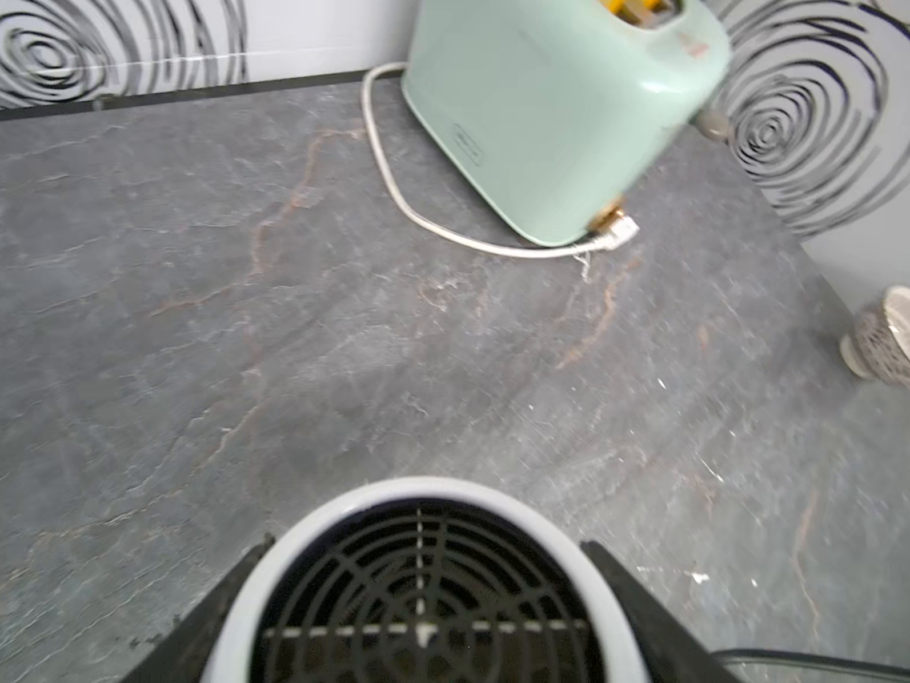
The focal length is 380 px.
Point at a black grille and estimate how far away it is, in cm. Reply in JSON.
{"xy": [424, 593], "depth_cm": 7.2}
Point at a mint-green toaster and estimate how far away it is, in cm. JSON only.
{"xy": [549, 93], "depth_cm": 26.6}
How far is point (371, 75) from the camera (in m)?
0.388
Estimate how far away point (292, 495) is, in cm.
25.0
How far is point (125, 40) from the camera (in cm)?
30.9
